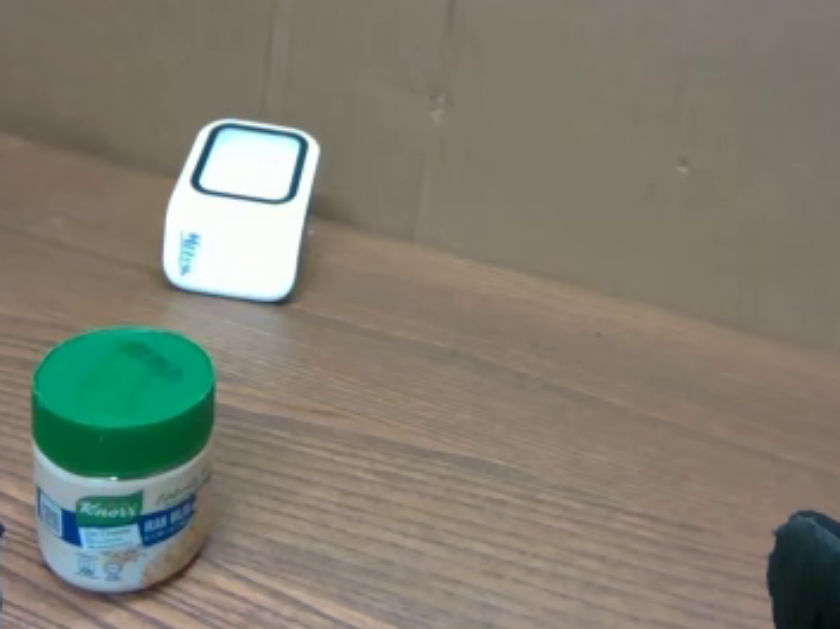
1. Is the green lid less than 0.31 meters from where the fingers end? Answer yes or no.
yes
